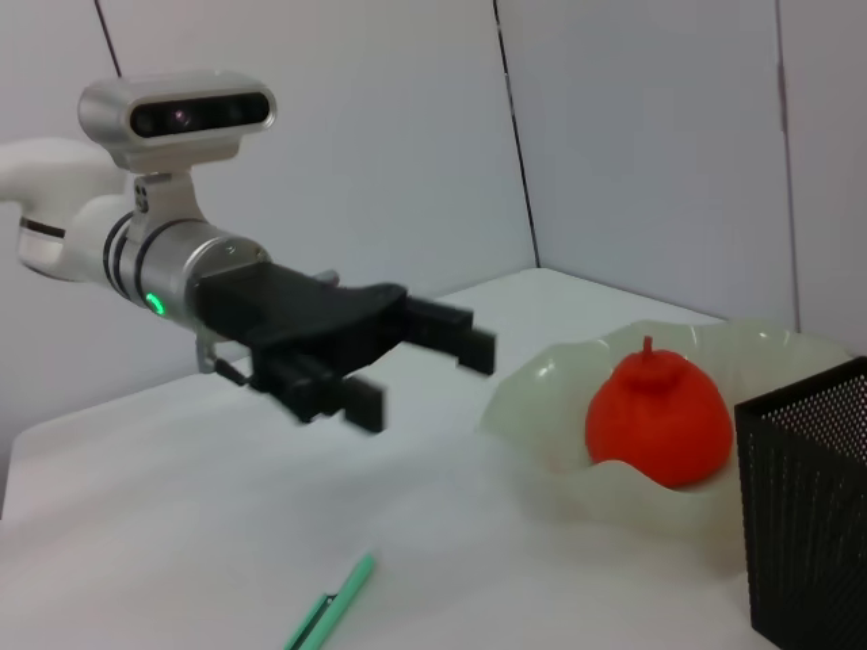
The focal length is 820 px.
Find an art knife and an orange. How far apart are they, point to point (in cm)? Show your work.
Art knife: at (332, 611), depth ≈ 42.9 cm
Orange: at (659, 420), depth ≈ 47.5 cm
Gap in the image plane ≈ 20.5 cm
Depth gap = 47.5 − 42.9 = 4.6 cm
Distance = √(gap in the image plane² + depth gap²) = √(20.5² + 4.6²) = 21.0 cm
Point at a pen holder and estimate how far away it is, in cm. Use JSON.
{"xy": [806, 501], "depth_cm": 30.9}
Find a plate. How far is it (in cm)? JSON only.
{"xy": [542, 408], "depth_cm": 55.2}
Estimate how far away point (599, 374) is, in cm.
57.5
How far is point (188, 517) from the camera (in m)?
0.571
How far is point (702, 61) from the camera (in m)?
0.650
